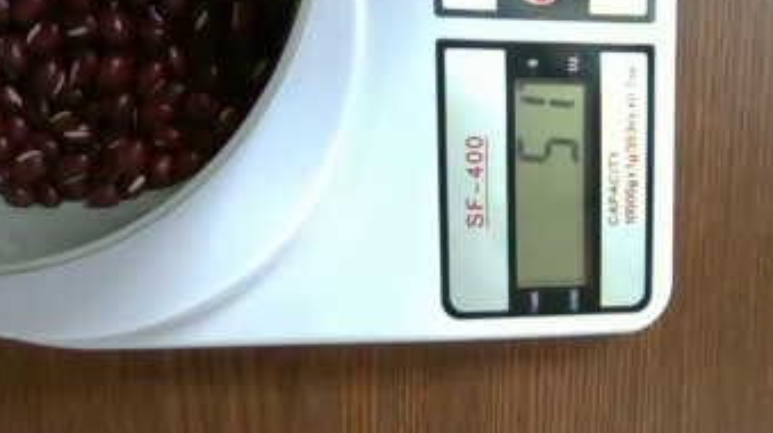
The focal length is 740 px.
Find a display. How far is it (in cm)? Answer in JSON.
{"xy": [548, 96], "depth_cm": 18.7}
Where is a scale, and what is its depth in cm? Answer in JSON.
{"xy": [432, 206], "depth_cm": 18.5}
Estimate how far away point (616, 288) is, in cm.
19.6
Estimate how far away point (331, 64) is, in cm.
16.4
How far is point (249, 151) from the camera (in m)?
0.16
